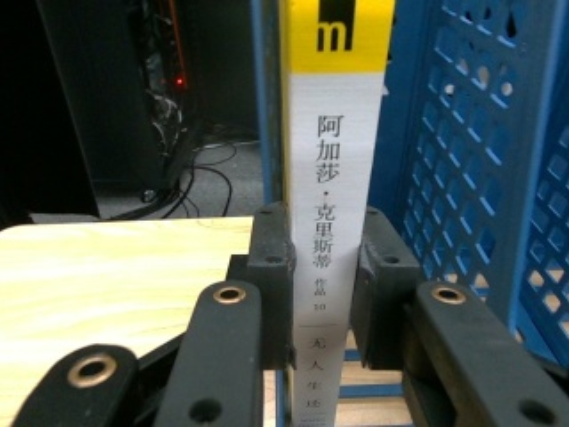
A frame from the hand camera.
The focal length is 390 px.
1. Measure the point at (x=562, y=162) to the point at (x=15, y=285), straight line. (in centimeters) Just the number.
39.8
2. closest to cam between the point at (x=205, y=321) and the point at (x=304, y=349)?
point at (x=205, y=321)
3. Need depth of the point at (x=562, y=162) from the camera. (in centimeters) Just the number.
22.5
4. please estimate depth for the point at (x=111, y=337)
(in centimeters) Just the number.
26.4
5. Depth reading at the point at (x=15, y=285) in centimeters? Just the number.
30.7
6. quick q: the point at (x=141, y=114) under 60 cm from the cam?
No.
